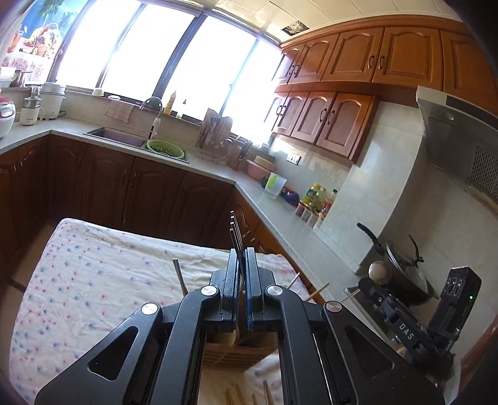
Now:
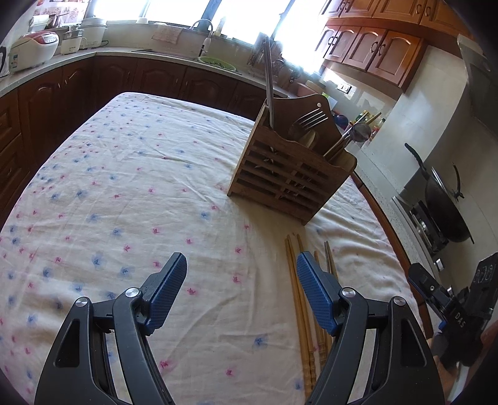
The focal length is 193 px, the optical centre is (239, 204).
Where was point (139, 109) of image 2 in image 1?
[81, 252]
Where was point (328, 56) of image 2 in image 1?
[276, 128]
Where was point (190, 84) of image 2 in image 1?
[138, 176]
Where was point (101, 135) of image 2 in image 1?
[52, 298]
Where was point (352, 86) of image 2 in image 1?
[301, 156]
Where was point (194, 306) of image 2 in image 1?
out of view
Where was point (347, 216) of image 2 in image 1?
hidden
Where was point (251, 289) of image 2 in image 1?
out of view
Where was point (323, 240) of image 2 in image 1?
[262, 379]
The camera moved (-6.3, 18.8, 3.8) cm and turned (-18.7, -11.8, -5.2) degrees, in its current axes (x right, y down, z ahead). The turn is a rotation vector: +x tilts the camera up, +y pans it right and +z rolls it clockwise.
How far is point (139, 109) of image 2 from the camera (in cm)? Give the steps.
In image 1: (81, 252)
Lens distortion: too large to triangulate
Estimated depth: about 37.7 cm
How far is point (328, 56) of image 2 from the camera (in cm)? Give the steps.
In image 1: (276, 128)
Lens distortion: too large to triangulate
Estimated depth: about 112.7 cm
